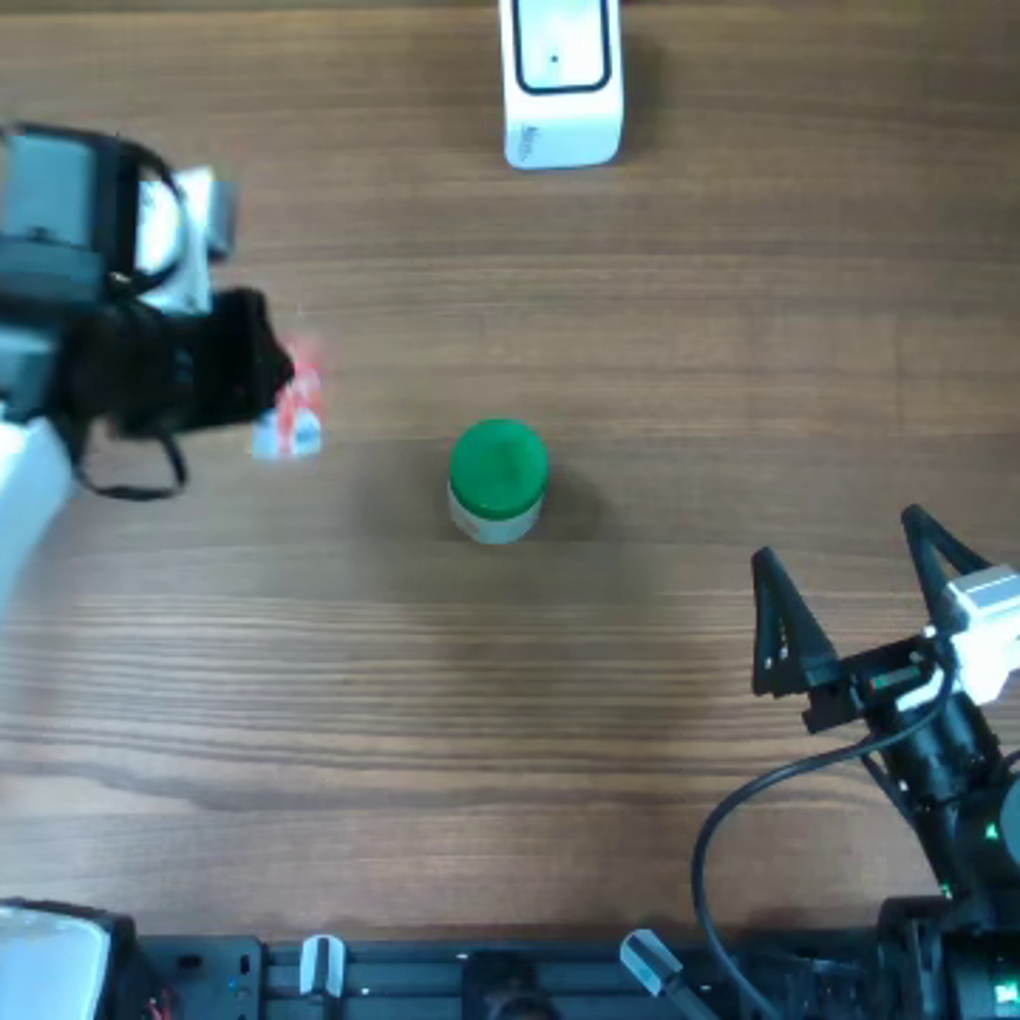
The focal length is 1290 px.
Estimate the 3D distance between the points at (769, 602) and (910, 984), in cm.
20.7
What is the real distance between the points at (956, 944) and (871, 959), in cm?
8.2
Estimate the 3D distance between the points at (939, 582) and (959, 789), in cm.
13.0
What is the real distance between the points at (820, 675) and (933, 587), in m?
0.129
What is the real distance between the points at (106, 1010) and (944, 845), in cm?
44.9
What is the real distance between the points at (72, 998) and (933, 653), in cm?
49.9
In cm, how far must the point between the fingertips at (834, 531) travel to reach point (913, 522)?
4.9
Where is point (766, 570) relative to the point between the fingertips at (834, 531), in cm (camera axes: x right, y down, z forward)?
-4.4, 2.1, -2.3
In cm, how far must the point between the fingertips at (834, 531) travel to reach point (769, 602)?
5.8
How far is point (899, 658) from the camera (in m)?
0.672
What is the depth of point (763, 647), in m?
0.718
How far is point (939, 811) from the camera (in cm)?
66.3
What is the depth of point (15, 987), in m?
0.578
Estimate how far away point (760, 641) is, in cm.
72.1
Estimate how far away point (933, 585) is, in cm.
74.5
